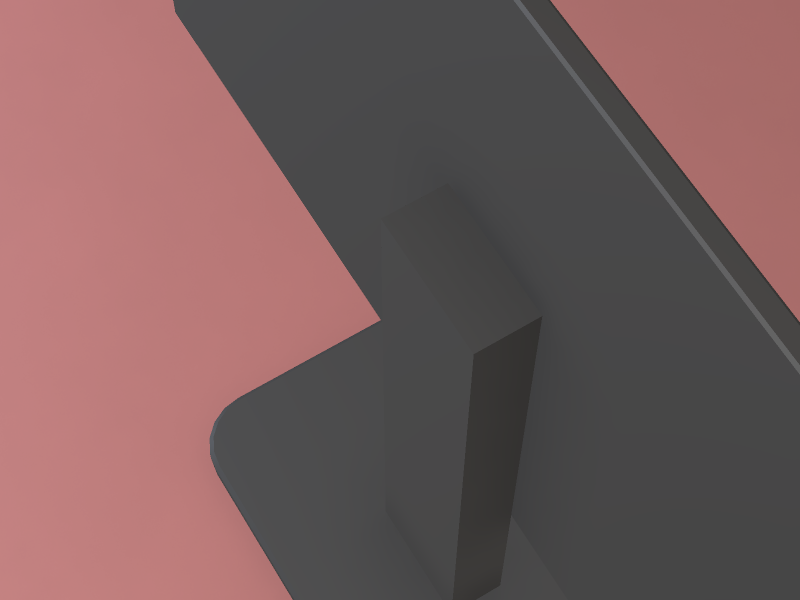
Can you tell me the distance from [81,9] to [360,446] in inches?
11.18

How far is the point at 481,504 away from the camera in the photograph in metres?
0.714

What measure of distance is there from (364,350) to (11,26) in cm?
26.0

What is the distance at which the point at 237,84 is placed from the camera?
818 mm

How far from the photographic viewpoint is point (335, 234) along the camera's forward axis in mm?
790

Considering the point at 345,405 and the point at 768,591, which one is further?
the point at 345,405

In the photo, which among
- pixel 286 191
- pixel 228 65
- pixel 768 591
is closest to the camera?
pixel 768 591

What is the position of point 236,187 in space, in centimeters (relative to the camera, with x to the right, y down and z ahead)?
(-8.0, -5.5, 92.8)

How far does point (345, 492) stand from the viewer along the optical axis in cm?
84.7

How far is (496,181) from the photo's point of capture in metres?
0.568

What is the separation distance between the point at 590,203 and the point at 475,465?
18.7 centimetres

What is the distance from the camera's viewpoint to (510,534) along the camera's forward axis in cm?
83.9

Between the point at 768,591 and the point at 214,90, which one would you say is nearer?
the point at 768,591

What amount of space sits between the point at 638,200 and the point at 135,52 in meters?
0.534

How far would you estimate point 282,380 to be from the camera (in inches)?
34.31

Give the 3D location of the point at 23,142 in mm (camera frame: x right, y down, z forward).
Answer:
(-186, -78, 939)

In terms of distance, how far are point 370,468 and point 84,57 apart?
0.269 metres

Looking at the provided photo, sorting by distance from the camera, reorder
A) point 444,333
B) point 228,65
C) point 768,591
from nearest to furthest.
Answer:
point 768,591
point 444,333
point 228,65

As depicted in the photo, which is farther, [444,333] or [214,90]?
[214,90]

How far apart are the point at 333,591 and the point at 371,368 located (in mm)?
107

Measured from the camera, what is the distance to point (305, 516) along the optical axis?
2.764ft

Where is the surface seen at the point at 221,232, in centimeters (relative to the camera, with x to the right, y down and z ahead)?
(-8.6, -3.2, 91.7)

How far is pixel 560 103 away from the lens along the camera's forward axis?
0.490 meters
